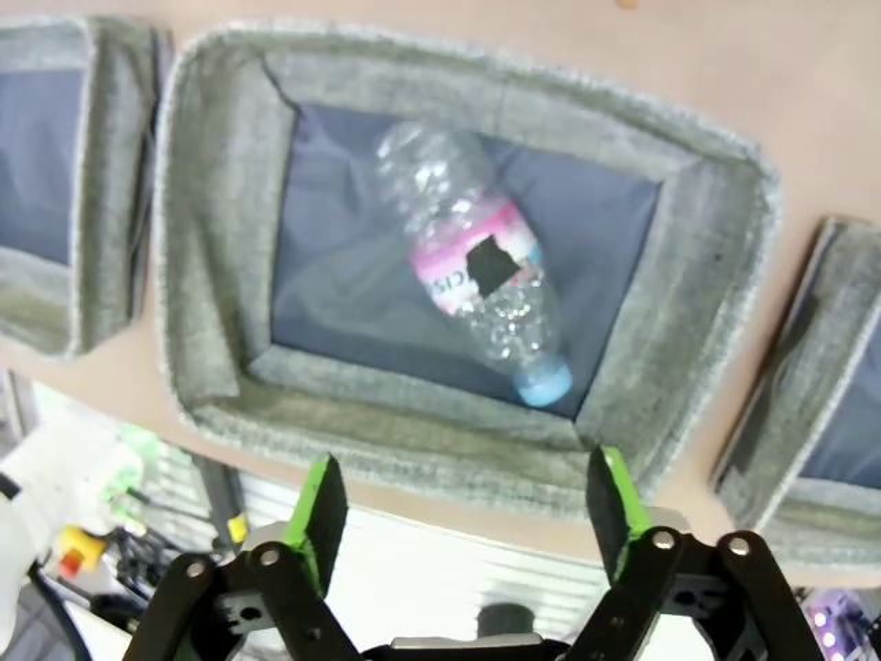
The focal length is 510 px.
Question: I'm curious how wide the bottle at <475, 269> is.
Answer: 0.061 meters

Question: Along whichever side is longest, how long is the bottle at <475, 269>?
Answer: 0.173 meters

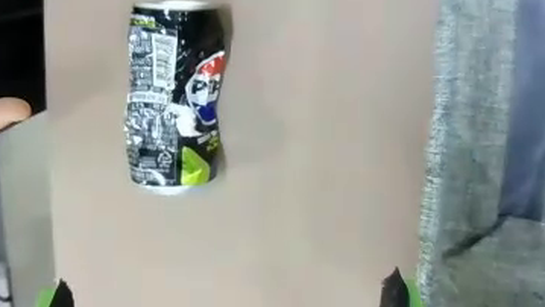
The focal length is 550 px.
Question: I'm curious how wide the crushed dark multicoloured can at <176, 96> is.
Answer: 0.055 meters

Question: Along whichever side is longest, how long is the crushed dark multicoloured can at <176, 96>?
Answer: 0.106 meters

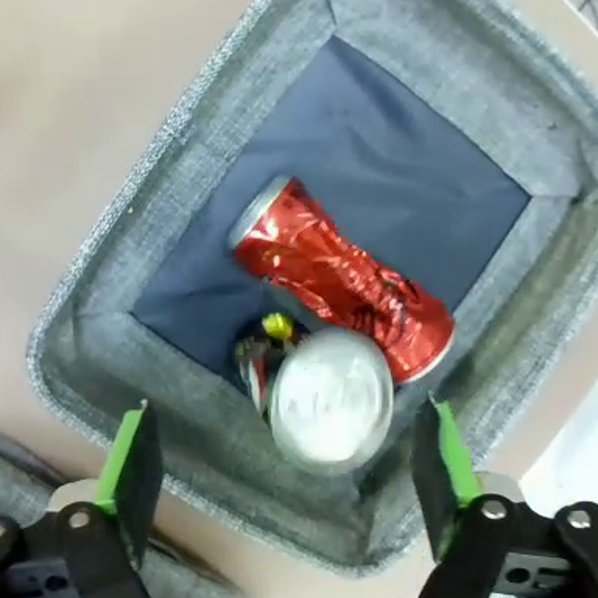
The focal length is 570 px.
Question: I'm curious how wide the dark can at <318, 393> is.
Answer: 0.053 meters

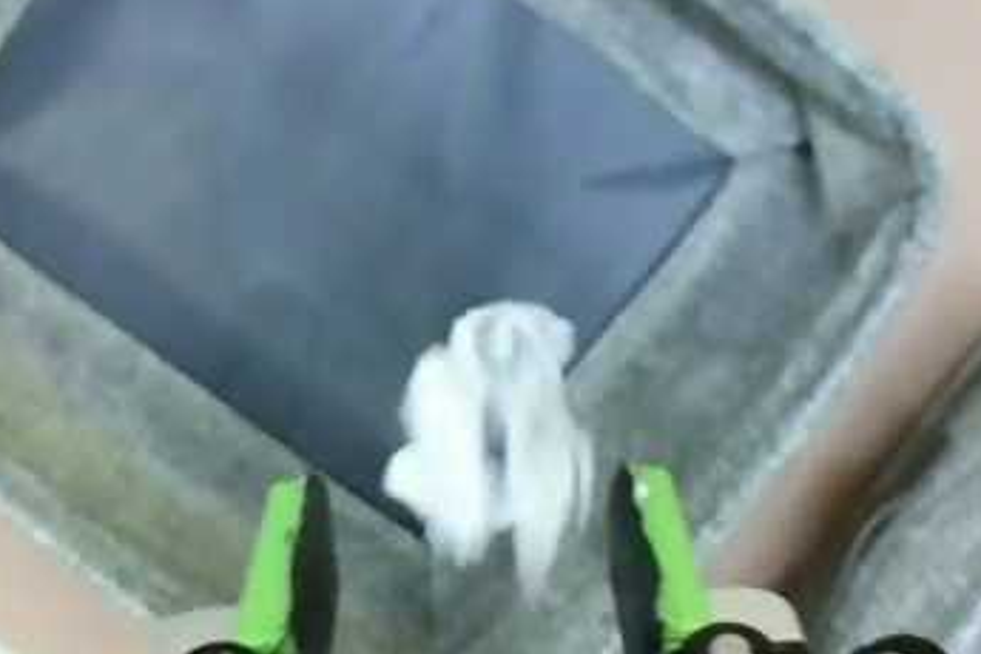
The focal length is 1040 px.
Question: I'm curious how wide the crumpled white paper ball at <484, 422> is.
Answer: 0.062 meters

